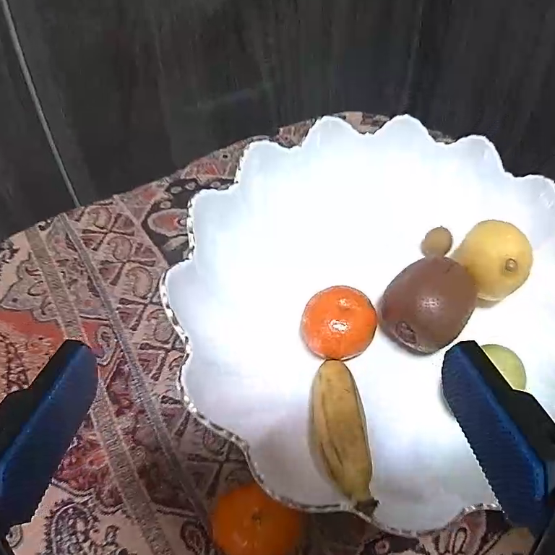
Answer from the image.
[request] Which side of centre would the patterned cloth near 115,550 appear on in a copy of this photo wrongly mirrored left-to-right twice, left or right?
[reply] Left.
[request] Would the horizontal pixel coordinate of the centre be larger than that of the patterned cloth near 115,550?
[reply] Yes.
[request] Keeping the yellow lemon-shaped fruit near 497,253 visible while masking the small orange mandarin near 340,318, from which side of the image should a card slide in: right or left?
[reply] Left.
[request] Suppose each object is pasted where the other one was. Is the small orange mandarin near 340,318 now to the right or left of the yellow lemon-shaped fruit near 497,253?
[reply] Right.
